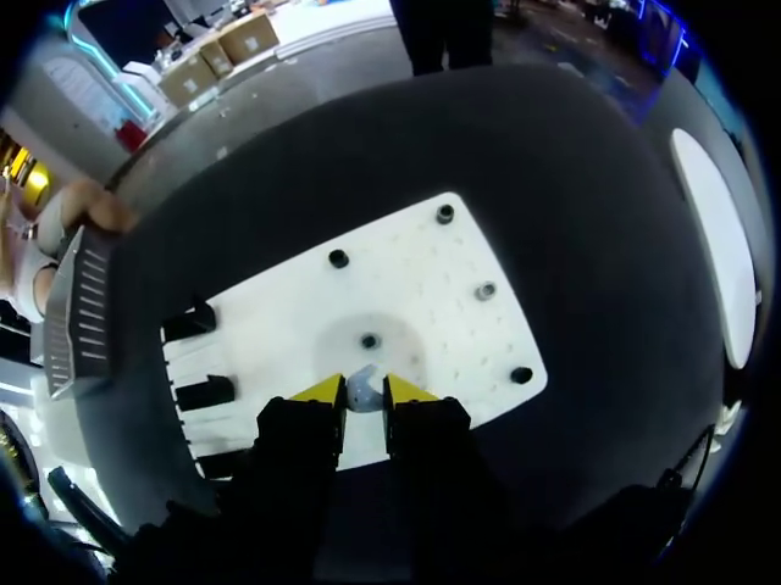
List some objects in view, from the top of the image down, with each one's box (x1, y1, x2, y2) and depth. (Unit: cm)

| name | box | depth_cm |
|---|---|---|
| white plastic board | [164, 194, 548, 469] | 16.3 |
| small black cylinder | [328, 250, 349, 269] | 17.0 |
| small black cylinder | [510, 367, 533, 384] | 13.3 |

